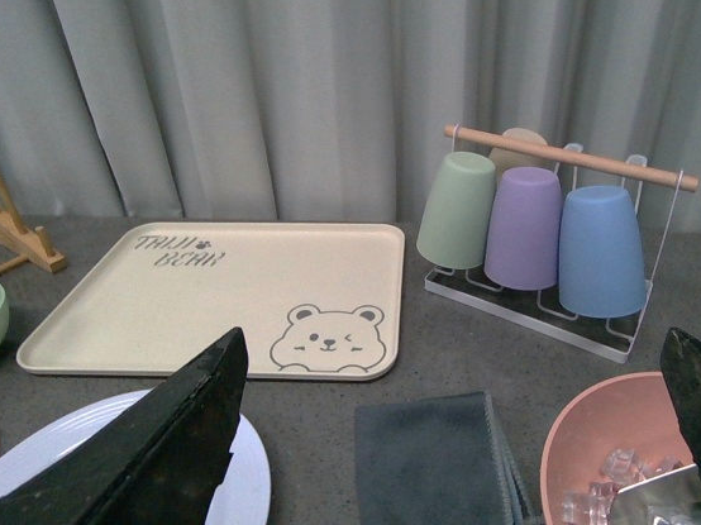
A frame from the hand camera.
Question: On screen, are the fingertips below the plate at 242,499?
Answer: no

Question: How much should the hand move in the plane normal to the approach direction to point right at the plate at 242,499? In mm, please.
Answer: 121 mm to the left and 274 mm down

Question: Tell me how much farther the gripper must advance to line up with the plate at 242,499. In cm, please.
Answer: approximately 13.3 cm

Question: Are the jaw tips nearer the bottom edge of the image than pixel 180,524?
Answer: no

